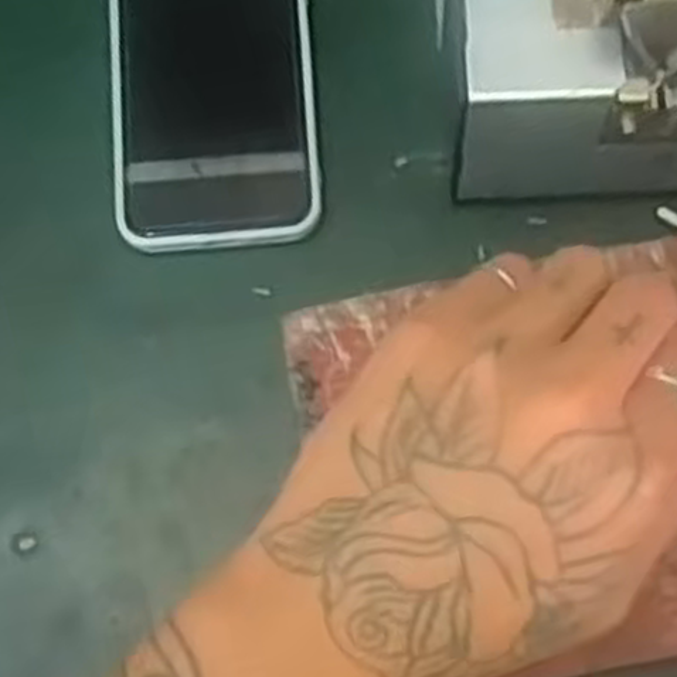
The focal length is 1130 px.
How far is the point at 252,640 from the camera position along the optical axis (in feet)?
0.903

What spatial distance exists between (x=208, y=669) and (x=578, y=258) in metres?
0.142

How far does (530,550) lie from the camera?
0.269m

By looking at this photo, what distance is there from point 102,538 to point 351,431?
0.138m

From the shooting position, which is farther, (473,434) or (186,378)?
(186,378)

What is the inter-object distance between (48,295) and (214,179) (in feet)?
0.240

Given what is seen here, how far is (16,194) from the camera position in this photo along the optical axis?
42.8 cm

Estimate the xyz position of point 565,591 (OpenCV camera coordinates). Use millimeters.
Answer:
(56, 63, 275)

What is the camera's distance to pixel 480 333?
28.3 centimetres

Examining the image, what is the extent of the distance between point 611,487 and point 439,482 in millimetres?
41

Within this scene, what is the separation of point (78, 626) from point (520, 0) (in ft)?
0.818

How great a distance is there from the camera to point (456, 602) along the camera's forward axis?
0.273 metres

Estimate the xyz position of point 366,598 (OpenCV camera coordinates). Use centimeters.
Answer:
(0.7, 6.4, 27.4)

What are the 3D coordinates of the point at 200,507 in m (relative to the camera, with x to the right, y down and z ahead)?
(-0.047, 0.059, 0.392)

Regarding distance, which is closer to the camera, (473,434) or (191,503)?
(473,434)

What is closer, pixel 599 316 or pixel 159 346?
pixel 599 316

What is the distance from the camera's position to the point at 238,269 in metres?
0.413

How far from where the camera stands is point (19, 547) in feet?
1.284

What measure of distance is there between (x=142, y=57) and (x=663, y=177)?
0.651 ft

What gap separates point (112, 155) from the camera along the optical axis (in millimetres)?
424

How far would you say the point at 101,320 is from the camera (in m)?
0.413
